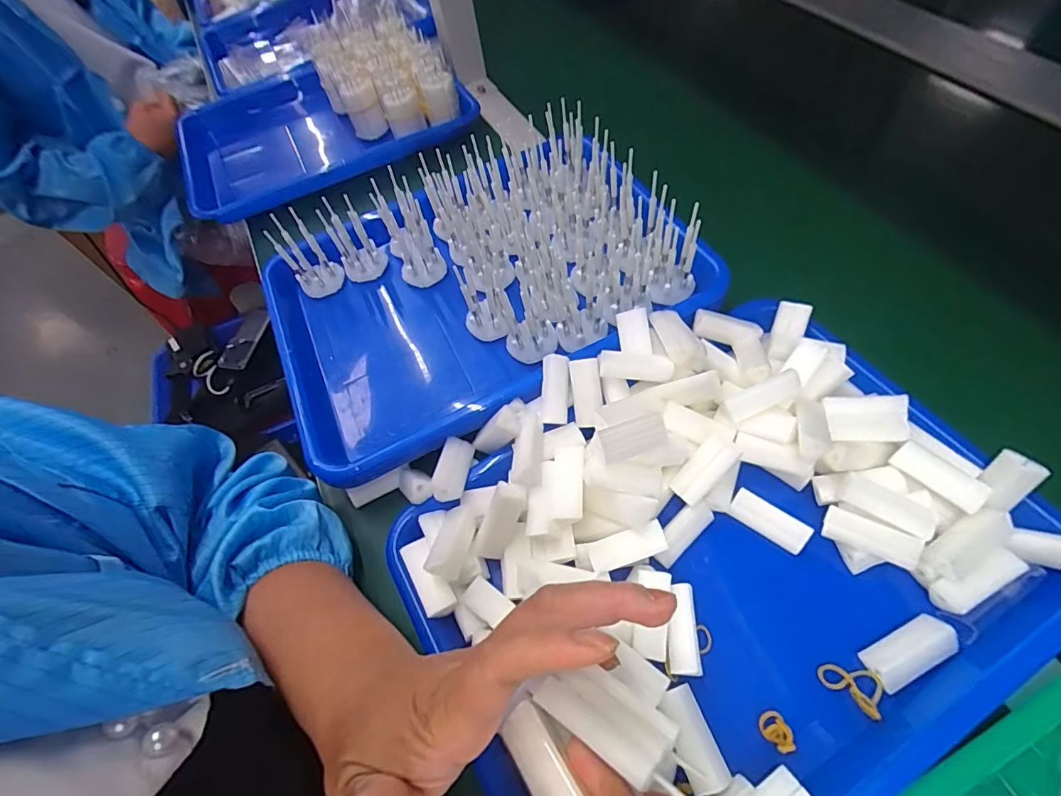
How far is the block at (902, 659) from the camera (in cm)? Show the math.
Endpoints: (874, 675), (951, 625)
True span ~ 4.8 cm
Span in the image = sqrt((951 - 874)**2 + (675 - 625)**2) = 92 px
Focal length ~ 490 px
Depth = focal length * true span / span in the image = 490 * 4.8 / 92 = 25.6 cm
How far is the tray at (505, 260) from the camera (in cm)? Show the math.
Endpoints: (297, 414), (699, 206)
True span ~ 36.2 cm
Span in the image = sqrt((699 - 297)**2 + (414 - 206)**2) = 453 px
Depth = focal length * true span / span in the image = 490 * 36.2 / 453 = 39.2 cm
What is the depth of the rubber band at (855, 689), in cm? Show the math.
Endpoints: (816, 670), (882, 716)
True span ~ 4.2 cm
Span in the image = sqrt((882 - 816)**2 + (716 - 670)**2) = 80 px
Depth = focal length * true span / span in the image = 490 * 4.2 / 80 = 25.7 cm
